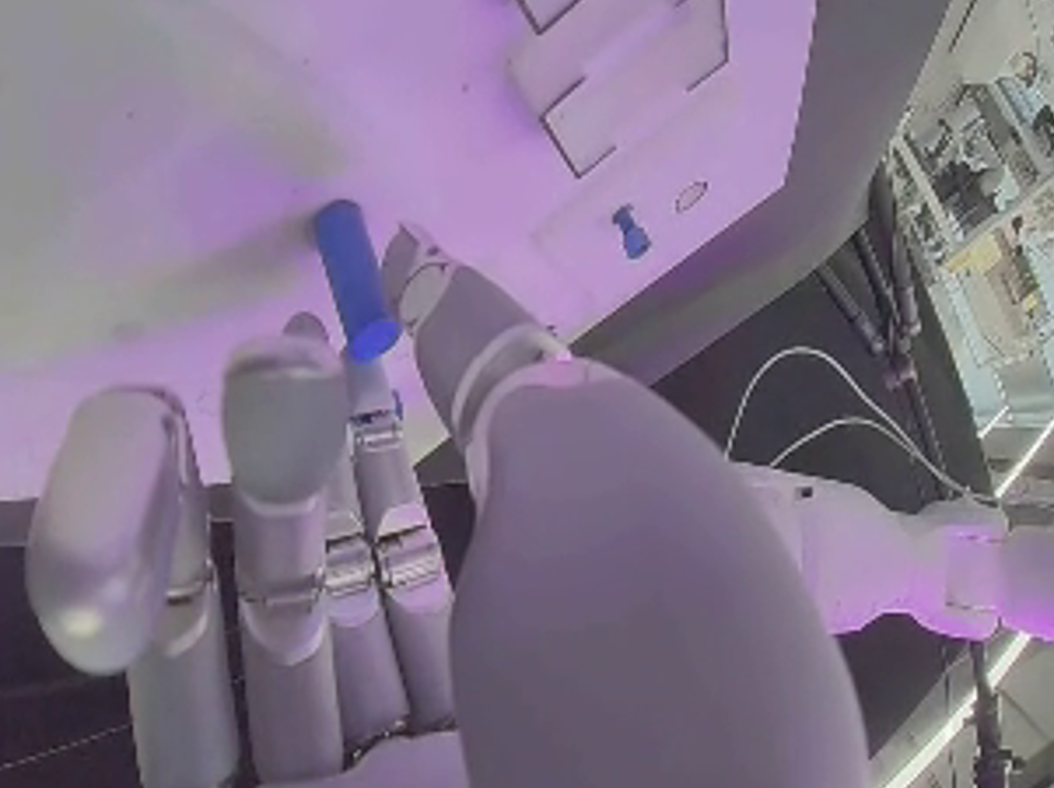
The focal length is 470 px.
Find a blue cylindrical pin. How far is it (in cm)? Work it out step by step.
Pixel: (341, 236)
Edges: (335, 205), (379, 357)
Span in the image = sqrt((379 - 335)**2 + (357 - 205)**2) = 158 px
Physical span ~ 4.4 cm
Depth = focal length * physical span / span in the image = 470 * 4.4 / 158 = 13.1 cm
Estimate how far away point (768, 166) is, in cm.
25.6
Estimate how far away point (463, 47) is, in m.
0.12
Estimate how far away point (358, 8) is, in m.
0.09
